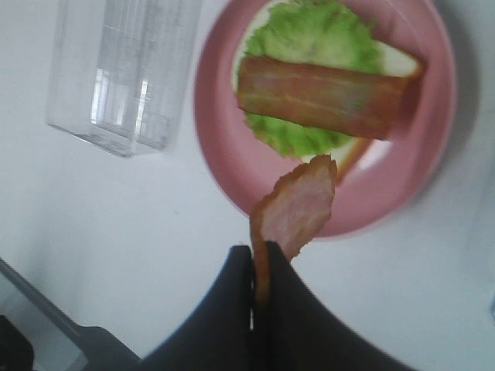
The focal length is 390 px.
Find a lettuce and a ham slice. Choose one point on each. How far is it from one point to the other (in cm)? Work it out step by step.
Lettuce: pixel (320, 32), depth ≈ 27.9 cm
Ham slice: pixel (353, 103), depth ≈ 26.3 cm
Offset in the image plane ≈ 5.7 cm
Depth offset = 27.9 - 26.3 = 1.6 cm
Total distance = √(offset in the image plane² + depth offset²) = √(5.7² + 1.6²) = 5.9 cm
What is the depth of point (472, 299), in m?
0.26
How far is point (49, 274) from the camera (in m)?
0.51
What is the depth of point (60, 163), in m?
0.49
